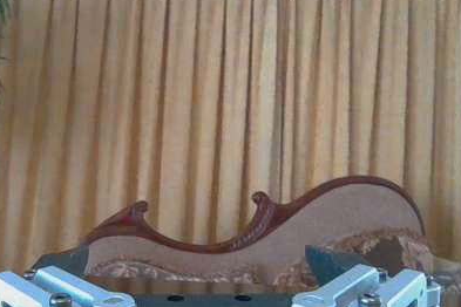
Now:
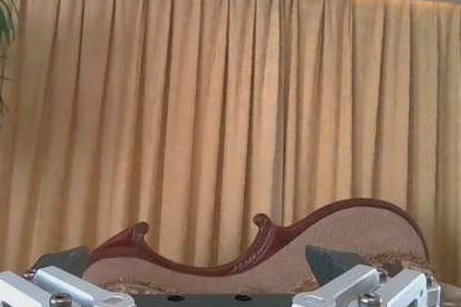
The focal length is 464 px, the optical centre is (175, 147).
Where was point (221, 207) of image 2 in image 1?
[219, 186]
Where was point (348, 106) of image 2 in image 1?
[346, 84]
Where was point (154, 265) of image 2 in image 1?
[153, 243]
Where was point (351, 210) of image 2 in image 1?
[348, 187]
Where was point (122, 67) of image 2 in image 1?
[119, 46]
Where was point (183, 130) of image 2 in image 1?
[181, 109]
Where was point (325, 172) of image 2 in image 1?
[322, 151]
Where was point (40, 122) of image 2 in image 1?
[37, 102]
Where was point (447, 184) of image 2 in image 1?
[443, 161]
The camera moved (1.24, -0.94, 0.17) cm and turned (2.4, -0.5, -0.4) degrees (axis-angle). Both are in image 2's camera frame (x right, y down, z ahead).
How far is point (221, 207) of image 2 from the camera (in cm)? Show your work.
Match in image 1: (219, 186)
Lens distortion: small
With the camera's turn undone = (219, 186) rotated by (-2.4, 0.5, 0.4) degrees = (223, 206)
Parallax in x = 223 − 221 = 2 px, too small to triangulate
Depth ≈ 267.2 cm
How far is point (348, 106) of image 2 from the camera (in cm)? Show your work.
Match in image 1: (346, 84)
Lens distortion: small
With the camera's turn undone = (346, 84) rotated by (-2.4, 0.5, 0.4) degrees = (350, 105)
Parallax in x = 350 − 348 = 2 px, too small to triangulate
Depth ≈ 280.0 cm
